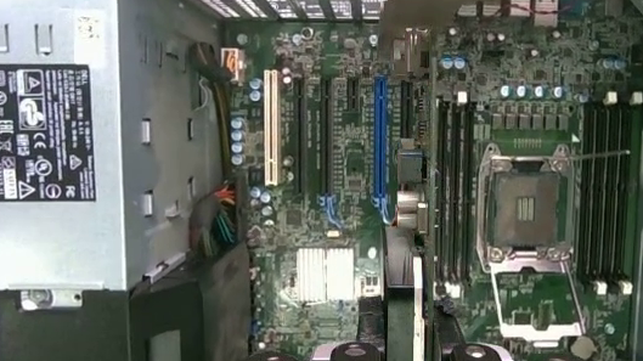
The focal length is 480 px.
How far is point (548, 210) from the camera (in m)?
0.378
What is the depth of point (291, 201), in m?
0.374
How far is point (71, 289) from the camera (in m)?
0.228
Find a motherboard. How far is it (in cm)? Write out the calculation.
Location: (480, 137)
Opposite edges: (247, 173), (636, 182)
Apparent size = √((636 − 247)² + (182 − 173)²) = 389 px
Real size ≈ 30.6 cm
Distance from the camera = focal length × real size ÷ apparent size = 480 × 30.6 ÷ 389 = 37.8 cm
